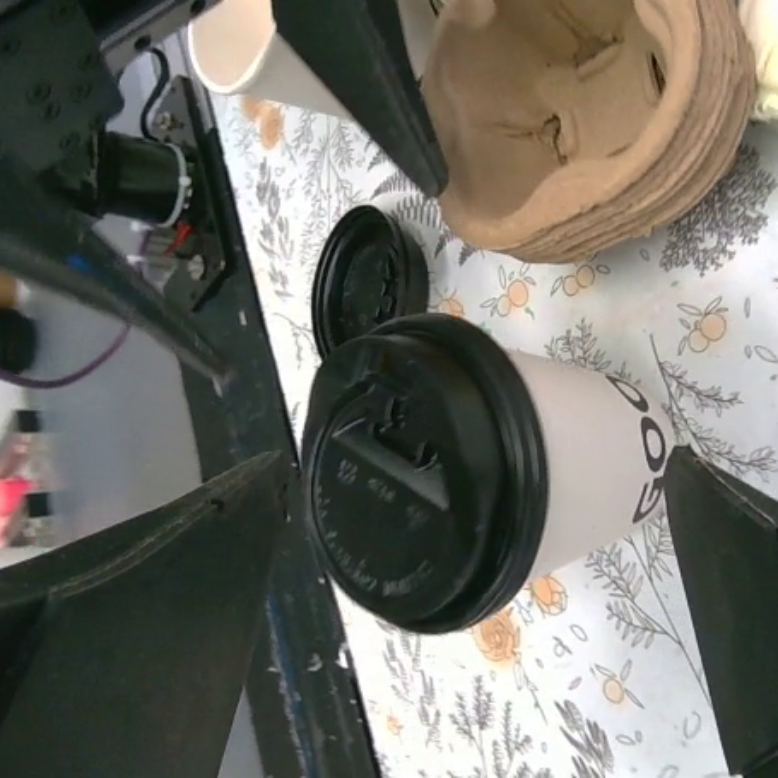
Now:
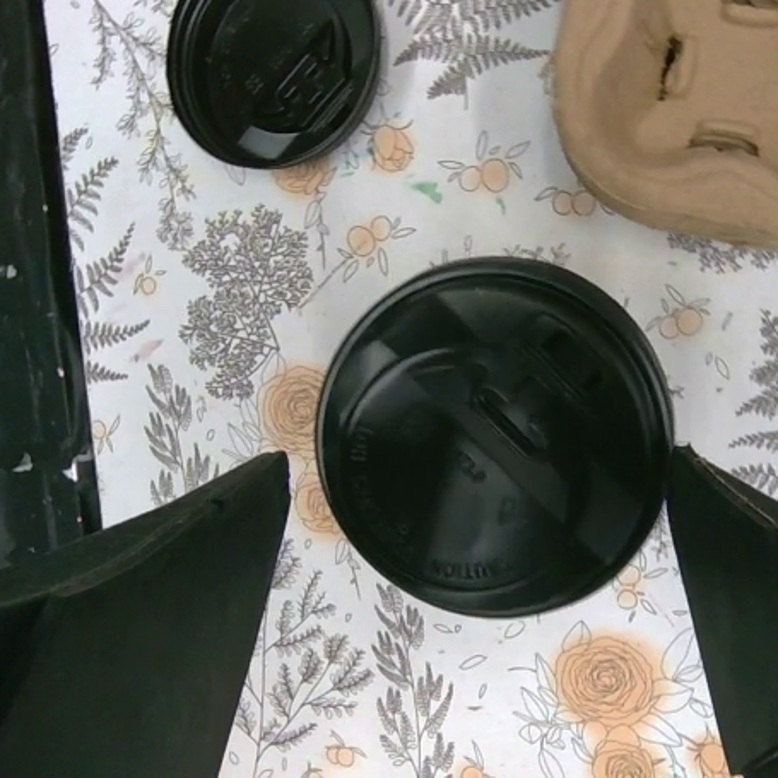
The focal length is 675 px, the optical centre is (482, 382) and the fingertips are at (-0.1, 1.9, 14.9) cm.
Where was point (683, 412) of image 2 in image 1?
[746, 418]
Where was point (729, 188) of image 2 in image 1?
[558, 191]
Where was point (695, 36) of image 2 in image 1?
[565, 106]
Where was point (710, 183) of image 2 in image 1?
[544, 196]
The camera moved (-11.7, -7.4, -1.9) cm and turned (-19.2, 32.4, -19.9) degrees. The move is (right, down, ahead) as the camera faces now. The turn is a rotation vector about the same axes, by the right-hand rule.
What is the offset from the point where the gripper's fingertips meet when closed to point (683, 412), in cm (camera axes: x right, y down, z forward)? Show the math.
In image 1: (746, 418)
Lens distortion: small
With the camera's turn undone = (746, 418) rotated by (19.2, -32.4, 19.9) degrees = (369, 209)
Parallax in x = 369 - 683 = -314 px
Pixels from centre = 369 - 482 = -113 px
Depth = (focal length × move right - pixels from centre × move ahead) / parallax = (675 × (-11.7) - (-113) × (-1.9)) / (-314) = (-7897.5 - 214.7) / (-314) = -8112.2 / (-314) = 25.8 cm
Right of the camera = (x - centre x) × depth / focal length = (683 - 482) × 25.8 / 675 = 7.7 cm
Down from the camera = (y - centre y) × depth / focal length = (412 - 382) × 25.8 / 675 = 1.1 cm
From the fingertips = (right, down, depth) - fingertips = (7.7, 1.1, 25.8) - (-0.1, 1.9, 14.9) = (7.8, -0.8, 10.9) cm
Is that point where the fingertips would close? no
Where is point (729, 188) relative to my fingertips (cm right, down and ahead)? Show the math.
In image 1: (558, 191)
Lens distortion: small
With the camera's turn undone = (558, 191) rotated by (19.2, -32.4, 19.9) degrees = (266, -146)
Parallax in x = 266 - 729 = -463 px
Pixels from centre = 266 - 482 = -216 px
Depth = (focal length × move right - pixels from centre × move ahead) / parallax = (675 × (-11.7) - (-216) × (-1.9)) / (-463) = (-7897.5 - 410.4) / (-463) = -8307.9 / (-463) = 17.9 cm
Right of the camera = (x - centre x) × depth / focal length = (729 - 482) × 17.9 / 675 = 6.6 cm
Down from the camera = (y - centre y) × depth / focal length = (188 - 382) × 17.9 / 675 = -5.1 cm
From the fingertips = (right, down, depth) - fingertips = (6.6, -5.1, 17.9) - (-0.1, 1.9, 14.9) = (6.7, -7.0, 3.0) cm
Is that point where the fingertips would close? no
